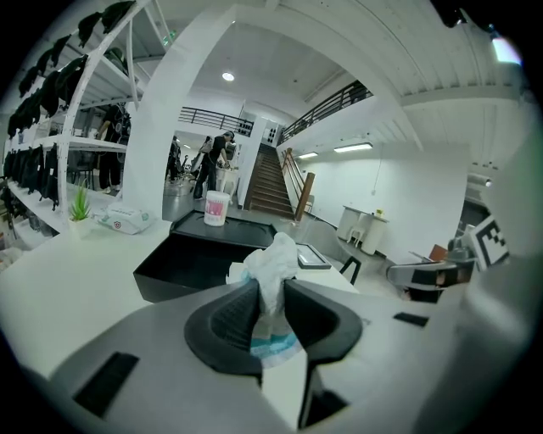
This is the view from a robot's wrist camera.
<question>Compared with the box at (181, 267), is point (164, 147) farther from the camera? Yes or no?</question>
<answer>Yes</answer>
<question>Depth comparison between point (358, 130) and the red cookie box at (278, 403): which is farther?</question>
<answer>This photo doesn't show any red cookie box.</answer>
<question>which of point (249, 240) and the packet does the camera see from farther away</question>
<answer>Point (249, 240)</answer>
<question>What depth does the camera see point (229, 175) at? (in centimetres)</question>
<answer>266 centimetres</answer>
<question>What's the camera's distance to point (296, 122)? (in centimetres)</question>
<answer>477 centimetres</answer>
